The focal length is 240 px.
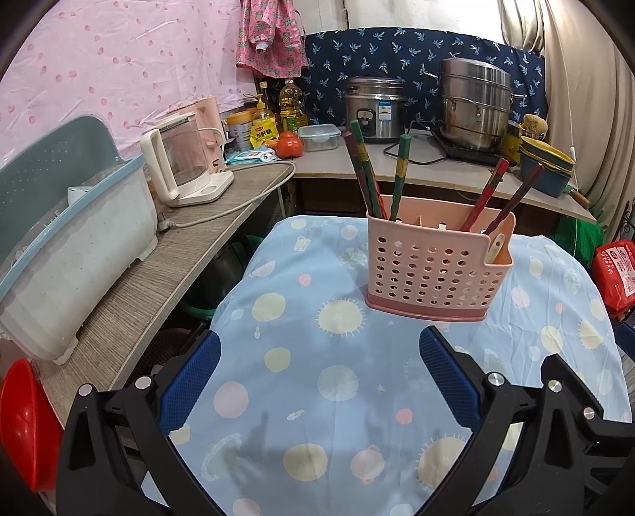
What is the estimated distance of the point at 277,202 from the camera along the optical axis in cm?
73.1

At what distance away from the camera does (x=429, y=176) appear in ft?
1.95

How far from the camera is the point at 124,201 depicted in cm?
29.6

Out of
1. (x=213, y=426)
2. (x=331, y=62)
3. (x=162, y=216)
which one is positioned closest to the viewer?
(x=213, y=426)

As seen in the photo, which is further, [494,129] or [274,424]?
[494,129]

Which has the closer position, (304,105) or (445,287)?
(445,287)

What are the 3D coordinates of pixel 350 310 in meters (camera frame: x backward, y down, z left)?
(-0.338, 0.075, -0.046)

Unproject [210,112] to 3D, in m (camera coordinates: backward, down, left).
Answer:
(-0.530, -0.392, 0.291)

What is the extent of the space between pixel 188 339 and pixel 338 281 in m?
0.41

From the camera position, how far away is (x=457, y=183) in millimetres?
560

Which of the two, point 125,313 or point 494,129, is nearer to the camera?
point 125,313

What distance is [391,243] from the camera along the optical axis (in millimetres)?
260

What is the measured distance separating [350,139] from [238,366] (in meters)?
0.29

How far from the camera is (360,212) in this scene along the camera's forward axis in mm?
839

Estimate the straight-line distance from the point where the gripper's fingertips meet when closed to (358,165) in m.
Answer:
0.14

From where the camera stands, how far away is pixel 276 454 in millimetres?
194

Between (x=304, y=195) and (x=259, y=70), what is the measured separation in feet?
2.11

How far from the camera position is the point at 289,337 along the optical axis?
1.026ft

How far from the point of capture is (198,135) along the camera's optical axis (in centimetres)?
54.1

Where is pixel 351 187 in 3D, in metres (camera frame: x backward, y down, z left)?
(-0.780, -0.230, -0.111)

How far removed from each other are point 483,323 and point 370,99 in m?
0.79

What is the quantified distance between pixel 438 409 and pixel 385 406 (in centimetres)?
6.3

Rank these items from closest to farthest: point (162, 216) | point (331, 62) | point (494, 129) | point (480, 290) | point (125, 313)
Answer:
point (480, 290) → point (125, 313) → point (162, 216) → point (494, 129) → point (331, 62)

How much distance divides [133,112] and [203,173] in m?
0.33

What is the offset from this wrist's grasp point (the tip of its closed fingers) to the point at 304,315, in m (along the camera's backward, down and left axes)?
(-0.209, 0.047, 0.018)

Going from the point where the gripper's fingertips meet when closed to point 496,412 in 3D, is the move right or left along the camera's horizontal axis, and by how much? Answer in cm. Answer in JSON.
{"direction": "right", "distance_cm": 5.4}

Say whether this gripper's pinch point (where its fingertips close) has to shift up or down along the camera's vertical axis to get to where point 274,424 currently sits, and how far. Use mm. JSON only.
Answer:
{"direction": "down", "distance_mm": 151}
